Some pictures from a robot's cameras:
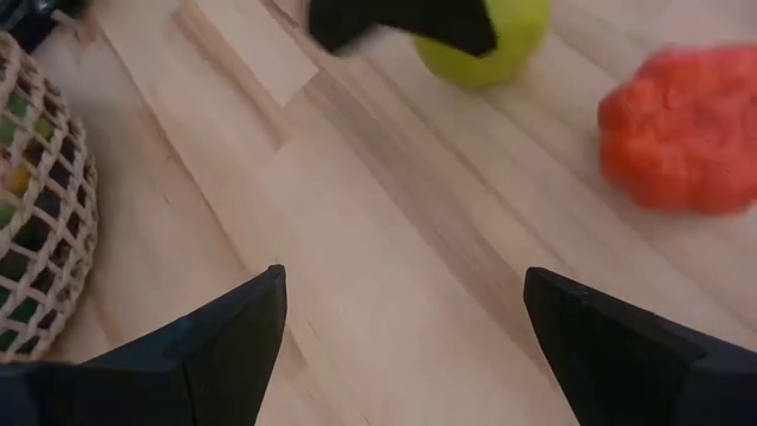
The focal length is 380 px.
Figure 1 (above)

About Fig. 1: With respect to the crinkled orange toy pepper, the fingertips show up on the left side of the frame.
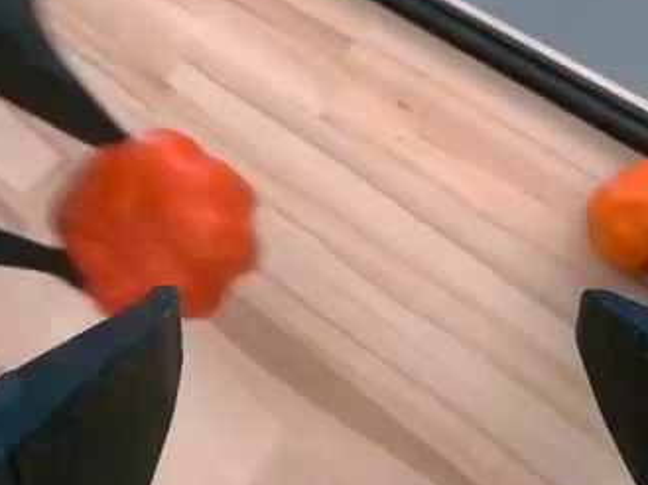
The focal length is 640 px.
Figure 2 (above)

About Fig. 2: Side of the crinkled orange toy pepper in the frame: left.
